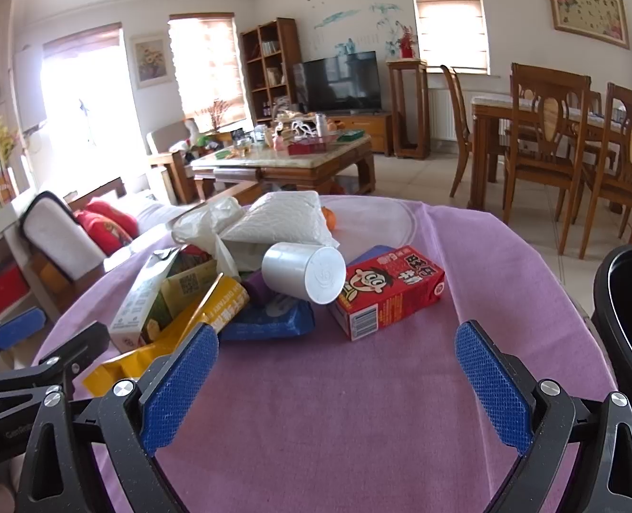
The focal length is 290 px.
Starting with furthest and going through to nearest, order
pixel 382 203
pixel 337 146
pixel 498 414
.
pixel 337 146, pixel 382 203, pixel 498 414

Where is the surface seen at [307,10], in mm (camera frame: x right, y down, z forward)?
(-159, -3174, 2822)

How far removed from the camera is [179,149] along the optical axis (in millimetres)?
2440

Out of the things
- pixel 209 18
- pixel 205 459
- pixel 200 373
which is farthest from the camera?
pixel 209 18

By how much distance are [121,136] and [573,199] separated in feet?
12.255

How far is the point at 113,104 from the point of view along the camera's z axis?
7.150ft

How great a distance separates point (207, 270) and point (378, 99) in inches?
128.00

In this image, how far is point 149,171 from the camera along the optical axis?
2564 millimetres

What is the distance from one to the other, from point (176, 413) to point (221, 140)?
3.206 metres

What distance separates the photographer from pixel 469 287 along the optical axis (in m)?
0.230

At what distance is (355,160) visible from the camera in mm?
1907

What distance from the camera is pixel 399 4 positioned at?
2.292 m

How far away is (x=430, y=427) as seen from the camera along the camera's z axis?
0.138 meters

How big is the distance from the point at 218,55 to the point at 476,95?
10.481ft

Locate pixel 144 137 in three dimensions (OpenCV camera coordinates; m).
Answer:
(-1.859, -1.243, 2.578)

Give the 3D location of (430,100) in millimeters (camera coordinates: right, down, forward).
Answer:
(1221, -1687, 2693)

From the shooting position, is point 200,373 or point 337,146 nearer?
point 200,373

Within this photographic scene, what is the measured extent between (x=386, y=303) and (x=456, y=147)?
3.243m

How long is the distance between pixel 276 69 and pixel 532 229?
3.456 m

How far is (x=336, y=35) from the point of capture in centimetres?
287.1

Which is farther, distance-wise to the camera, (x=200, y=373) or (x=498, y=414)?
(x=200, y=373)

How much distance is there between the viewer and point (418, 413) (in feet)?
0.482
